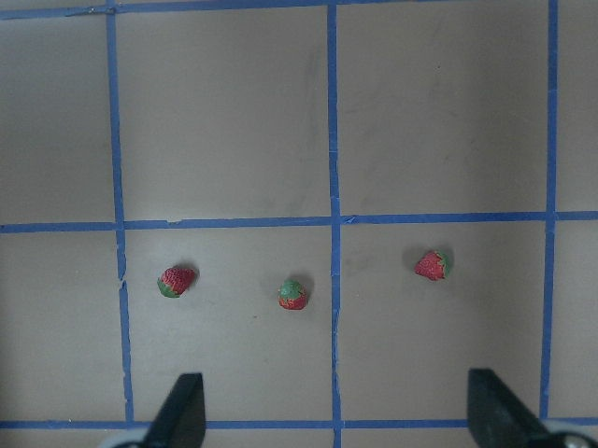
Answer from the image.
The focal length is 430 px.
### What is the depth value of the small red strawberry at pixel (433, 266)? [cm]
The camera is 45.6 centimetres from the small red strawberry at pixel (433, 266).

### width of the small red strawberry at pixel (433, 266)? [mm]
I'd estimate 30 millimetres.

